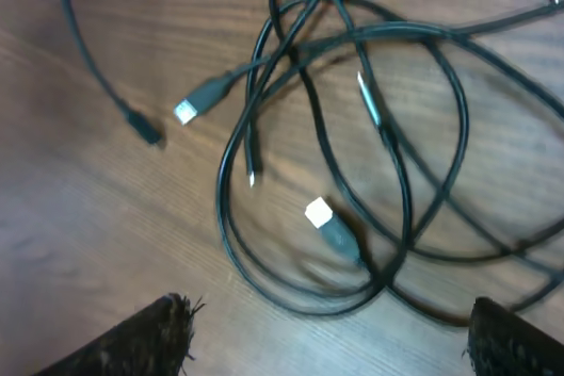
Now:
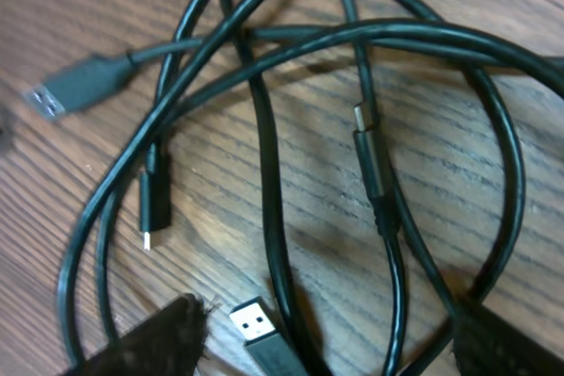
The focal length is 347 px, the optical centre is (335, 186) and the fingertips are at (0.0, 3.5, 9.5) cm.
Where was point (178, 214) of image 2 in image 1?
[266, 164]
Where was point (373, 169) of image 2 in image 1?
[375, 111]
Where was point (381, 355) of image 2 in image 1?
[401, 218]
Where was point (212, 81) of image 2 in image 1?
[277, 80]
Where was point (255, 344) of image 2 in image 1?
[323, 228]
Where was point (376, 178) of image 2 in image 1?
[377, 115]
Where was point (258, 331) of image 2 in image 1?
[326, 222]
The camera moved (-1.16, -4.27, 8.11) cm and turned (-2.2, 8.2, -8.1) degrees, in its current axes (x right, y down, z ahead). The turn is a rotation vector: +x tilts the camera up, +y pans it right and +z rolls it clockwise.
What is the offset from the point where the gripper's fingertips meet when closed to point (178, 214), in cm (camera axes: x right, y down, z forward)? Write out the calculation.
Same point in image 1: (266, 164)
Lens distortion: small
Without the rotation = (266, 164) rotated by (2.2, -8.2, 8.1) degrees = (217, 136)
Disparity in y = 136 − 214 = -78 px
Pixels from centre = 136 − 186 = -50 px
Depth = (focal length × move down − pixels from centre × move ahead) / disparity = (347 × (-4.27) − (-50) × 8.11) / (-78) = (-1481.69 − (-405.5)) / (-78) = -1076.19 / (-78) = 13.8 cm
Right of the camera = (x − centre x) × depth / focal length = (178 − 335) × 13.8 / 347 = -6.2 cm
Down from the camera = (y − centre y) × depth / focal length = (214 − 186) × 13.8 / 347 = 1.1 cm
Offset = (right, down, depth) − fingertips = (-6.2, 1.1, 13.8) − (0.0, 3.5, 9.5) = (-6.2, -2.4, 4.3) cm
Between the fingers? no
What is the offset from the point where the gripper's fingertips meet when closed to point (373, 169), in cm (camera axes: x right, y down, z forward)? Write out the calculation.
Same point in image 1: (375, 111)
Lens distortion: small
Without the rotation = (375, 111) rotated by (2.2, -8.2, 8.1) degrees = (337, 101)
Disparity in y = 101 − 169 = -68 px
Pixels from centre = 101 − 186 = -85 px
Depth = (focal length × move down − pixels from centre × move ahead) / disparity = (347 × (-4.27) − (-85) × 8.11) / (-68) = (-1481.69 − (-689.35)) / (-68) = -792.34 / (-68) = 11.7 cm
Right of the camera = (x − centre x) × depth / focal length = (373 − 335) × 11.7 / 347 = 1.3 cm
Down from the camera = (y − centre y) × depth / focal length = (169 − 186) × 11.7 / 347 = -0.6 cm
Offset = (right, down, depth) − fingertips = (1.3, -0.6, 11.7) − (0.0, 3.5, 9.5) = (1.3, -4.1, 2.2) cm
Between the fingers? no
